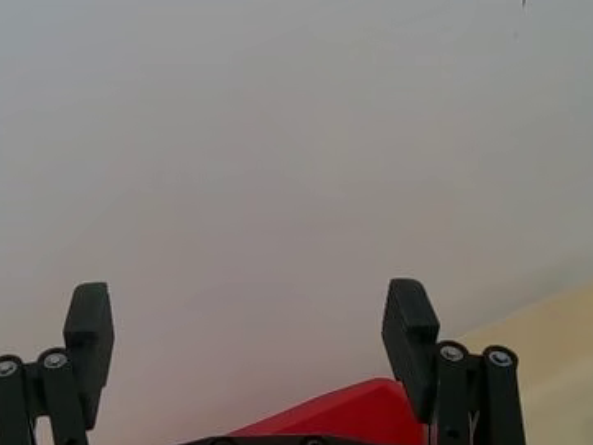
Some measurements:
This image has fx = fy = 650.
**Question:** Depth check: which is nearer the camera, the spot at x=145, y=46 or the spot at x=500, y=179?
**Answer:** It's the spot at x=145, y=46.

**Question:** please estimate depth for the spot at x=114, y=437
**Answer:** Approximately 16.7in.

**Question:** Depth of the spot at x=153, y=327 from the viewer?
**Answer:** 16.5in from the camera.

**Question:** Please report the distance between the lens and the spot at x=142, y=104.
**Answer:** 15.1in.

